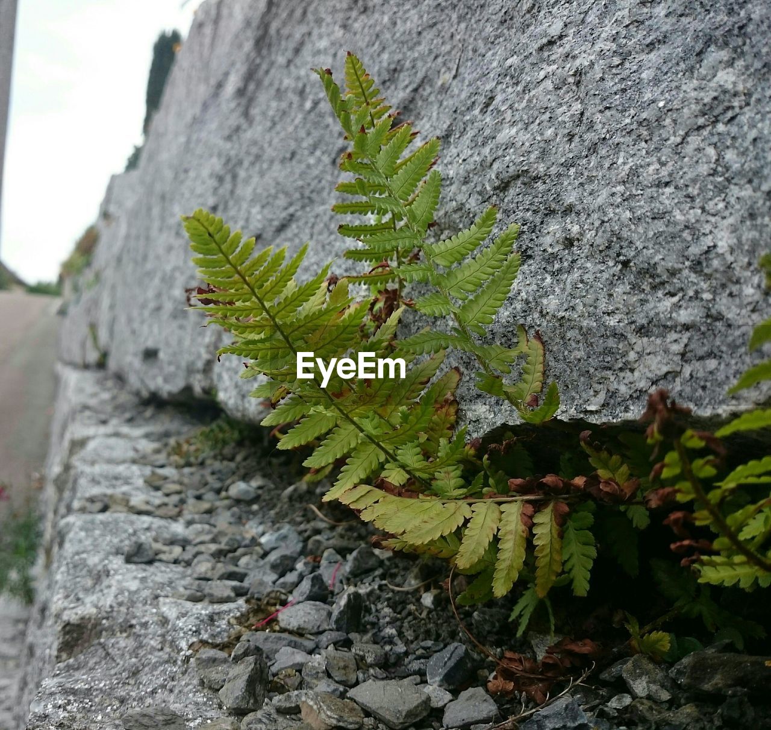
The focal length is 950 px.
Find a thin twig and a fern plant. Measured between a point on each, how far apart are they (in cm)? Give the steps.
Thin twig: at (475, 639), depth ≈ 45.4 cm
Fern plant: at (423, 405), depth ≈ 43.1 cm
Difference in the image plane ≈ 11.5 cm
Depth difference = 45.4 − 43.1 = 2.3 cm
Distance = √(difference in the image plane² + depth difference²) = √(11.5² + 2.3²) = 11.7 cm
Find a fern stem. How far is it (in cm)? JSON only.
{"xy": [294, 349], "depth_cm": 41.3}
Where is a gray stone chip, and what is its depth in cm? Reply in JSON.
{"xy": [470, 709], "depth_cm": 41.1}
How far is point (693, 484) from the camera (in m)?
0.336
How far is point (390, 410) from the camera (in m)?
0.446
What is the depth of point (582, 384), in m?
0.425
